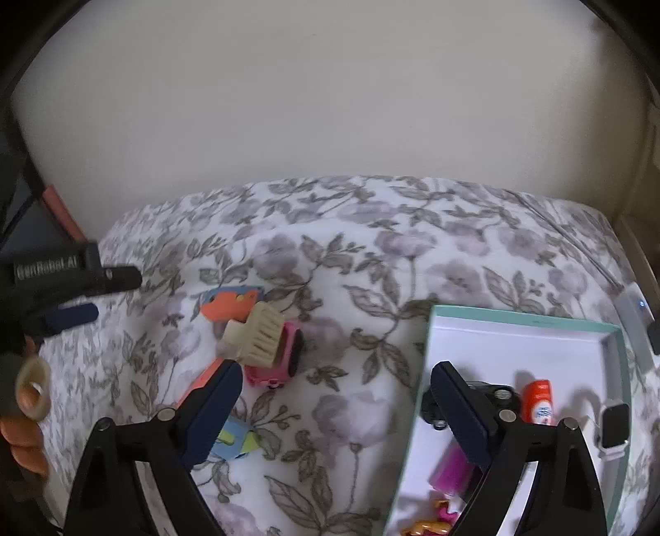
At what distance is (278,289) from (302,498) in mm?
211

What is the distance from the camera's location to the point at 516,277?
0.226 meters

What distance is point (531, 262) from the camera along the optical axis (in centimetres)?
23.2

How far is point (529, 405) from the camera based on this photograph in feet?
0.459

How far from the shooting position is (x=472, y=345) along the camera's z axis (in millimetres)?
196

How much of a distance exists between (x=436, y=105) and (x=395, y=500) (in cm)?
44.8

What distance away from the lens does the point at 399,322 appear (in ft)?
0.745

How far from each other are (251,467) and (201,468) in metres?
0.055

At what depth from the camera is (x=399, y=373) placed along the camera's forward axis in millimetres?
199

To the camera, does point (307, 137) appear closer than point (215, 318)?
No

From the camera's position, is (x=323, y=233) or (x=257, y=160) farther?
(x=257, y=160)

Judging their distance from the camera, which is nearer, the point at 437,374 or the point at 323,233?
the point at 437,374

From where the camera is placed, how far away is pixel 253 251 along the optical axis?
316 millimetres

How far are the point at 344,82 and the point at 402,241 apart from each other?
258mm

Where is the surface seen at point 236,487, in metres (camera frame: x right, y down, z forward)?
(-0.084, 0.169, 0.158)

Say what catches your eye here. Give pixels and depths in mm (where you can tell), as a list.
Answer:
- teal-rimmed box (523, 319): 176 mm
- smartwatch (615, 420)
- orange-capped tube (538, 402): 135 mm
- black toy car (495, 398)
- pink toy car (280, 362): 206 mm

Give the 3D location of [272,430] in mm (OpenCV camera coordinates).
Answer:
(-53, 118, 187)

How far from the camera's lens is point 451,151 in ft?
1.061
